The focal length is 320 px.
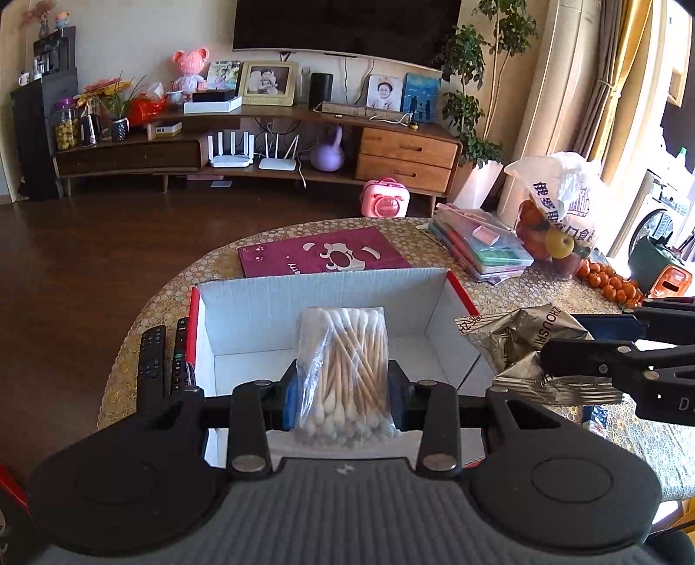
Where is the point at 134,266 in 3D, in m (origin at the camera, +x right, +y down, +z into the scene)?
(-0.927, -0.097, 1.211)

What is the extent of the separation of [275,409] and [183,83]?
2.448 m

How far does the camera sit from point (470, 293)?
51.7cm

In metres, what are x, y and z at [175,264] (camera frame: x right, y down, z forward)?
(-0.731, -0.103, 1.263)

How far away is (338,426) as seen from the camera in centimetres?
11.2

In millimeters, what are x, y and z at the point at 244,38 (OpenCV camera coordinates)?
(-669, -1666, 1605)

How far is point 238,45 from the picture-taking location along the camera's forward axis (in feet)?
5.371

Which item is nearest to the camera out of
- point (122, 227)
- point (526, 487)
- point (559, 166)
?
point (526, 487)

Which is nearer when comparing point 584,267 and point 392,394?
point 392,394

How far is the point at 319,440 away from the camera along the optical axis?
0.363ft

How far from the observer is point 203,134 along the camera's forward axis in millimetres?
1777

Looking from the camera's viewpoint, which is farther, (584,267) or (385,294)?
(584,267)

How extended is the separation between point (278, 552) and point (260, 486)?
17mm

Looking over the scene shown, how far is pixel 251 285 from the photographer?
31.0 cm

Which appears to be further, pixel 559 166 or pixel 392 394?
pixel 559 166

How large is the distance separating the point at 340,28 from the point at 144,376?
2.089 metres

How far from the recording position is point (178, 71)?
1738 millimetres

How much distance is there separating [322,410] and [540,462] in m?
0.081

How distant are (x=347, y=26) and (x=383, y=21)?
22.3cm

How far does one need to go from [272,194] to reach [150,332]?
5.466 ft

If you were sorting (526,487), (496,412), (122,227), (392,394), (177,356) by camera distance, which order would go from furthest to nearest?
(122,227) → (177,356) → (392,394) → (496,412) → (526,487)

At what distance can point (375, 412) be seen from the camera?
0.116m

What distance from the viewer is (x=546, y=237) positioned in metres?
0.606
